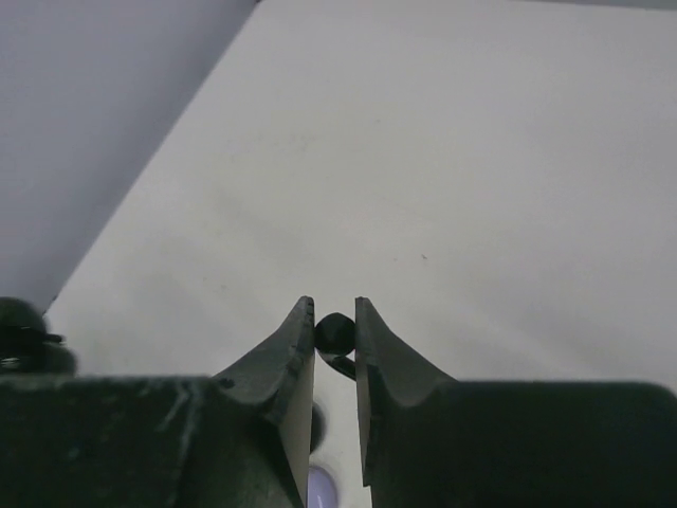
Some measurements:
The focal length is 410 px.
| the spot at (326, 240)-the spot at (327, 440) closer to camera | the spot at (327, 440) |
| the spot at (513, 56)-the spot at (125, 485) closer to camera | the spot at (125, 485) |
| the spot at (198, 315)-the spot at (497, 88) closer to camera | the spot at (497, 88) |
